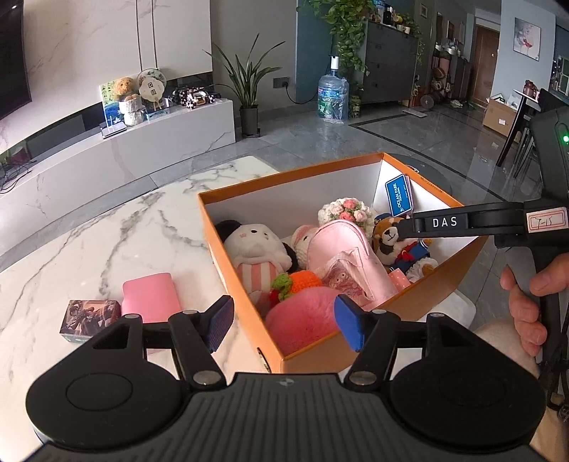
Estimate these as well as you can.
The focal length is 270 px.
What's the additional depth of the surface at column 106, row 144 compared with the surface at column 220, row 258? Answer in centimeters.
Roughly 85.6 cm
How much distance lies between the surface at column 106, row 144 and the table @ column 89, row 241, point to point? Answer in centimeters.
Roughly 105.2 cm
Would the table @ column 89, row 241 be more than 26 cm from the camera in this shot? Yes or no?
Yes
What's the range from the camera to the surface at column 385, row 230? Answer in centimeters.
Roughly 33.6 cm
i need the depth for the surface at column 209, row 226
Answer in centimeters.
Roughly 25.9 cm
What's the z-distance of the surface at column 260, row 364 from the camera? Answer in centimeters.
Roughly 25.5 cm
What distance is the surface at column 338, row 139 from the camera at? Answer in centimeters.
Roughly 175.7 cm
